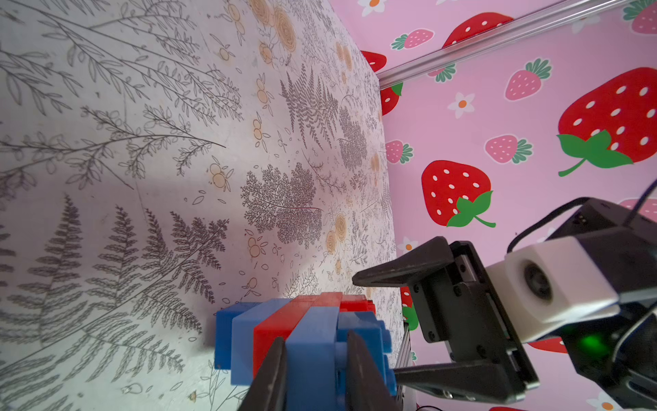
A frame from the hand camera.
Tell me the sideways distance I'd have to cover to line up with the blue brick at pixel (311, 340). (in centimeters)
Answer: 0.3 cm to the left
Estimate how far from the lens the blue brick at pixel (311, 340) is.
A. 16.7 cm
B. 8.3 cm
Answer: B
